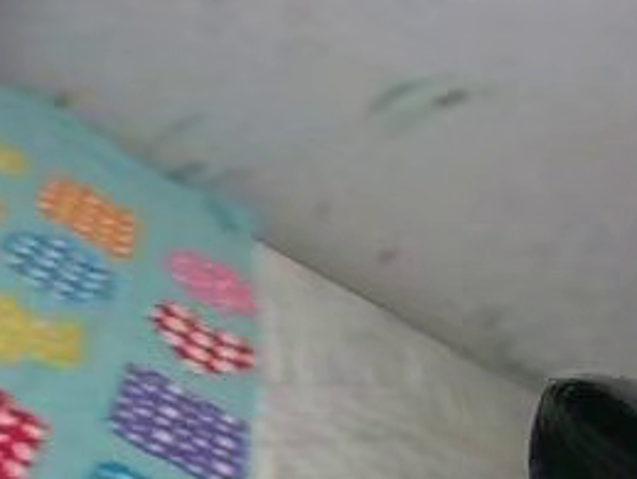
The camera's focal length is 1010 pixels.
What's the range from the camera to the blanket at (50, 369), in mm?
Looks like 823 mm.

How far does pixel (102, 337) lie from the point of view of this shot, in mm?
918 mm from the camera.

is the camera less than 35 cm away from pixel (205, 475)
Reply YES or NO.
NO

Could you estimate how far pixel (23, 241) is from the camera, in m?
Maybe 0.985 m.

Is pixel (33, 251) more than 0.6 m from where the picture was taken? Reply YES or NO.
YES

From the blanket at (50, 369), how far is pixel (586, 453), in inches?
Around 30.6 in.

